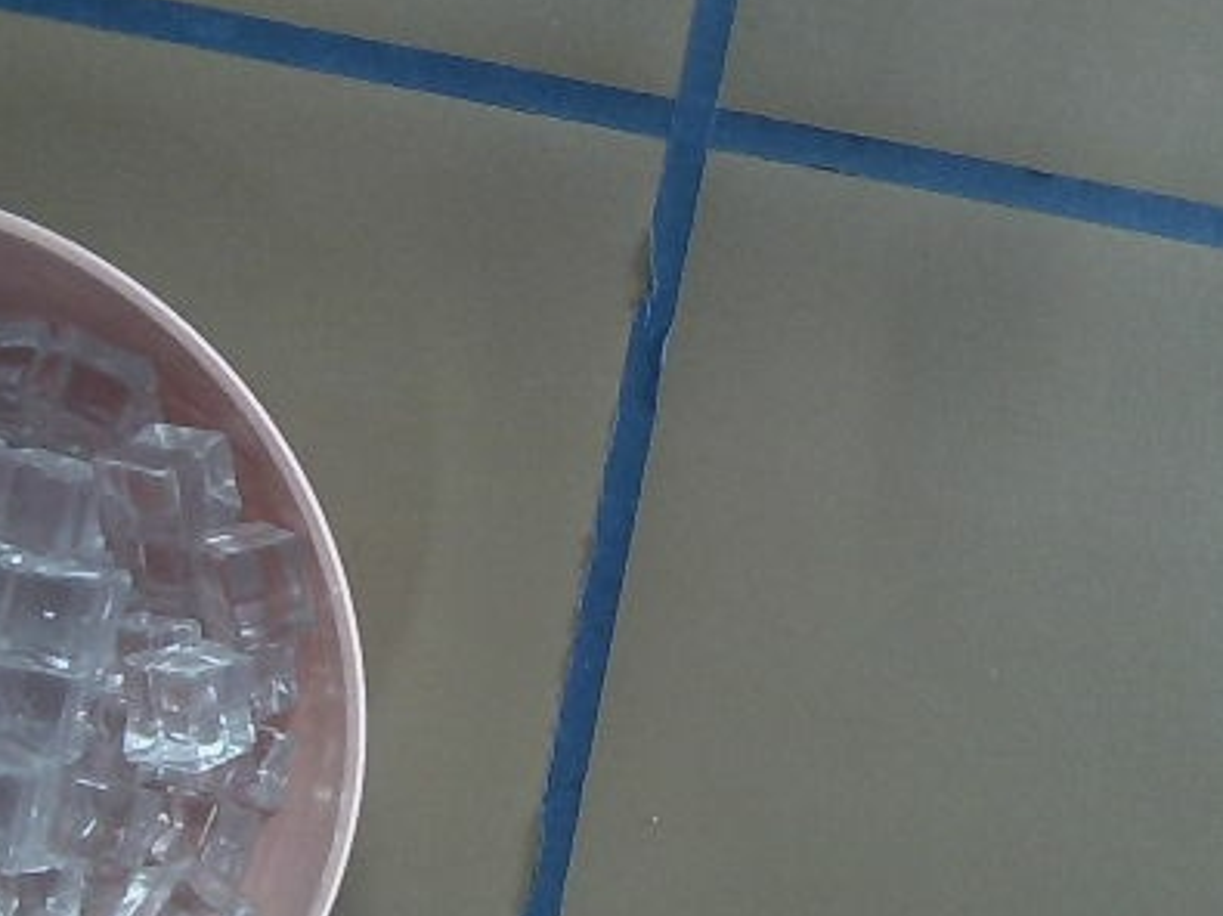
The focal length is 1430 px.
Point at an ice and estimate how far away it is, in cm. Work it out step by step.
Location: (184, 688)
Edge pixels: (188, 645), (188, 772)
Size in pixels = 772 - 645 = 127 px
True size ≈ 2.9 cm
Depth = focal length * true size / size in pixels = 1430 * 2.9 / 127 = 32.7 cm
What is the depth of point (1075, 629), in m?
0.372
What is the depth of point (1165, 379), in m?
0.368
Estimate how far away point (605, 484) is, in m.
0.367
